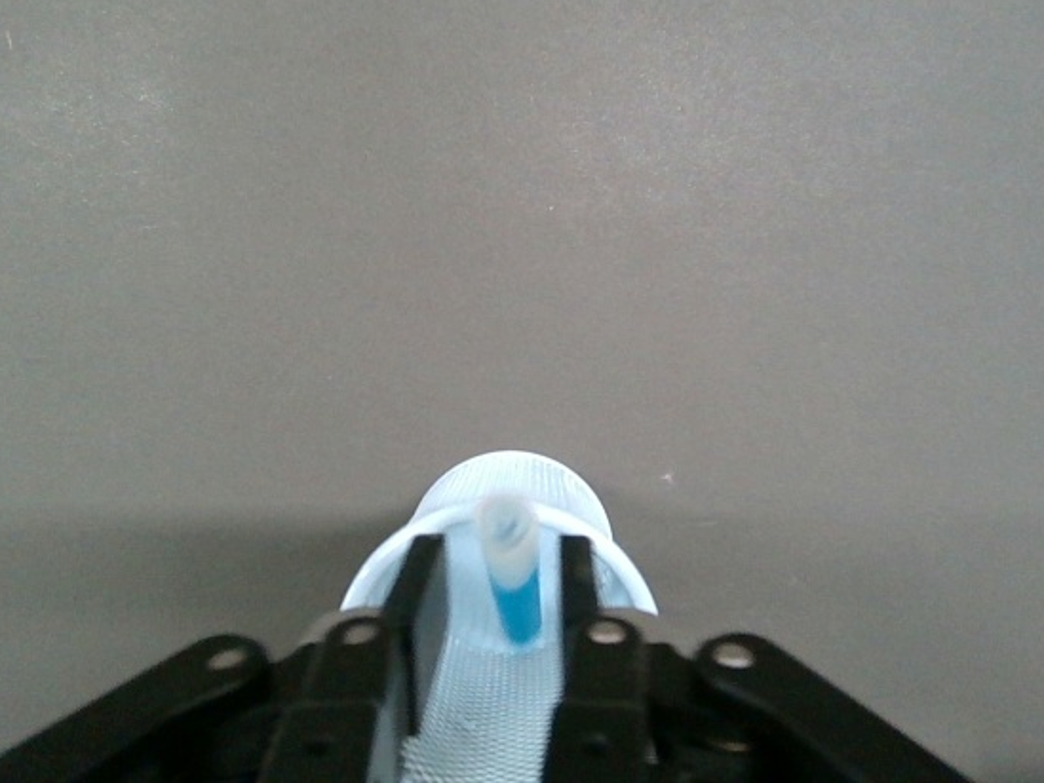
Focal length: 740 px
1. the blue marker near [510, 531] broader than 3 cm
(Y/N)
N.
